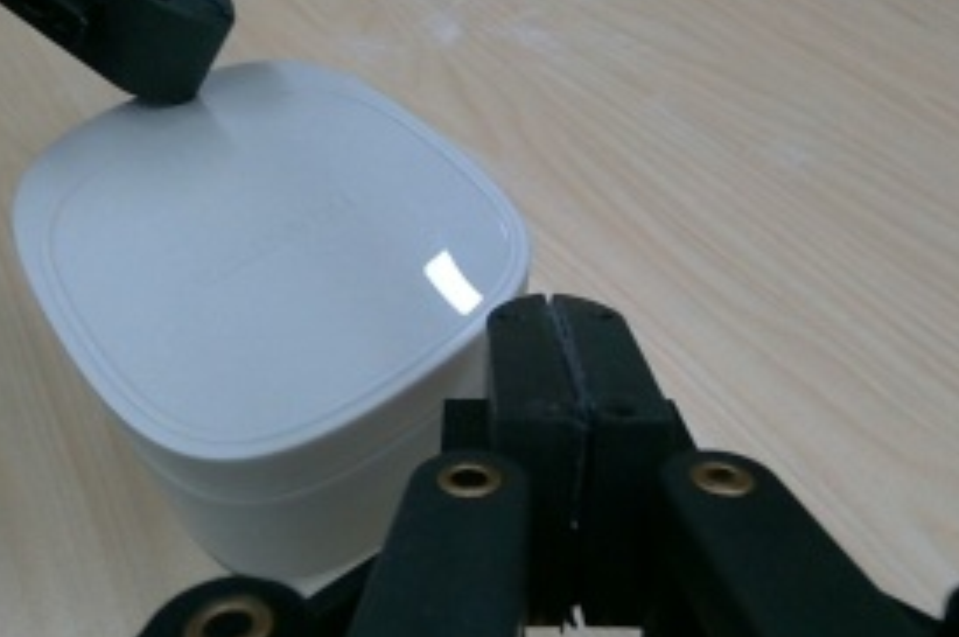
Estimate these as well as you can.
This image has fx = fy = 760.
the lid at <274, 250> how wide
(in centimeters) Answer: Approx. 7.1 cm.
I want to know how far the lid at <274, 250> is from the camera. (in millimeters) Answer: Approx. 123 mm.
